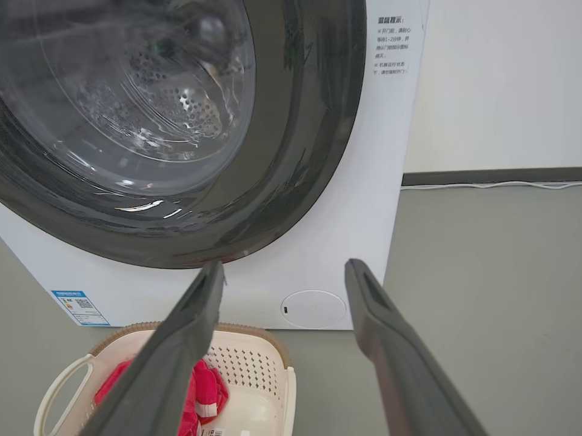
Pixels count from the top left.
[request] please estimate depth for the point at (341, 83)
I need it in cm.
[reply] 24.5
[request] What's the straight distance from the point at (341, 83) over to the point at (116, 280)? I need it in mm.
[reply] 439
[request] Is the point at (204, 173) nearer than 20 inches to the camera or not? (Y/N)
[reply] Y
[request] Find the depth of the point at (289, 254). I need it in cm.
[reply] 40.3
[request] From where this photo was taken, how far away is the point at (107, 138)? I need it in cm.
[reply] 35.2
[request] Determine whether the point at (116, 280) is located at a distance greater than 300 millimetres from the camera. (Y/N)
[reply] Y
